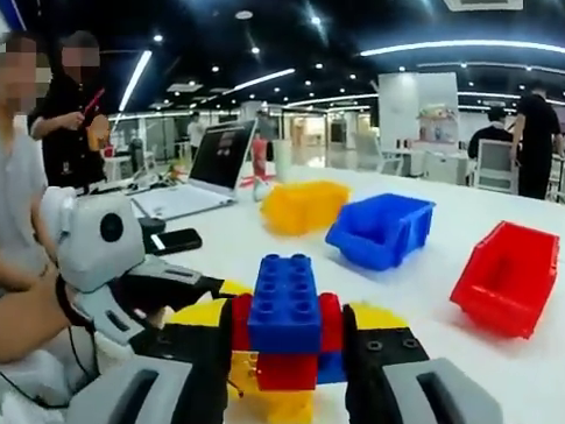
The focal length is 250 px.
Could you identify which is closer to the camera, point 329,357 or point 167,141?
point 329,357

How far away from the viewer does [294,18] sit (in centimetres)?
257.4

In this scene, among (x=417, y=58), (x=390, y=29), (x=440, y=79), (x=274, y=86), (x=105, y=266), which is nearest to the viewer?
(x=105, y=266)

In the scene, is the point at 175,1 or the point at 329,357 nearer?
the point at 329,357

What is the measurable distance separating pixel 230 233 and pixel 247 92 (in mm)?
5215

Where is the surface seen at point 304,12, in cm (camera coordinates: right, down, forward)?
(28.7, -260.5, 242.2)

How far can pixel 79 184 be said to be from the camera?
1.041m

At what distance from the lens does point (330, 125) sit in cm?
470.7

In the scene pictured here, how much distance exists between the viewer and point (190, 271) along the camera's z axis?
19.9 centimetres

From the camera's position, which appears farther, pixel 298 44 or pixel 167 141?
pixel 167 141

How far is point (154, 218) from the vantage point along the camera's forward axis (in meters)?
0.500

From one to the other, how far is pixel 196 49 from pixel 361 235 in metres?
4.390

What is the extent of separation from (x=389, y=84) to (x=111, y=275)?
18.265ft

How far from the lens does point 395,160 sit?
9.094 feet

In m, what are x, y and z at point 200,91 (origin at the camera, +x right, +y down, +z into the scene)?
(-1.881, -2.709, 4.880)

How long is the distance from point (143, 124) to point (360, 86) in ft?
16.610

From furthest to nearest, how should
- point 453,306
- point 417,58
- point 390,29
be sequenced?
1. point 417,58
2. point 390,29
3. point 453,306

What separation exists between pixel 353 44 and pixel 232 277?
4280 millimetres

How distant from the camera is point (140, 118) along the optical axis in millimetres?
4869

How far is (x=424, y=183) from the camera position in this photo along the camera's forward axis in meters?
0.904

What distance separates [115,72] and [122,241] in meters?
5.447

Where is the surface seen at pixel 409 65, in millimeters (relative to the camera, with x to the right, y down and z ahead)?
(2626, -2937, 3875)

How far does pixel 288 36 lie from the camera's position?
10.245 ft
